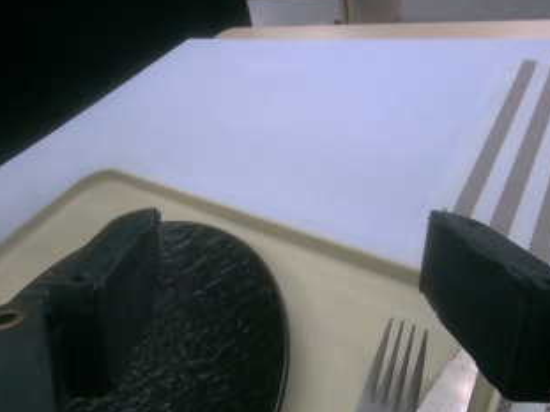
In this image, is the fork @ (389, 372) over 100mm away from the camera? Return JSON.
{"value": true}
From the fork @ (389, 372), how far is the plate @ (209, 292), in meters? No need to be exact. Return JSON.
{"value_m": 0.11}
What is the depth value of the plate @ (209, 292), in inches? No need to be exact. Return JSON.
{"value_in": 9}
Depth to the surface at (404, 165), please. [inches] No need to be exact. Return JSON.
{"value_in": 12}
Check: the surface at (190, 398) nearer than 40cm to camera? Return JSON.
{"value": true}
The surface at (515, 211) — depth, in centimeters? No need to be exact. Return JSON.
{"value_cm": 25}
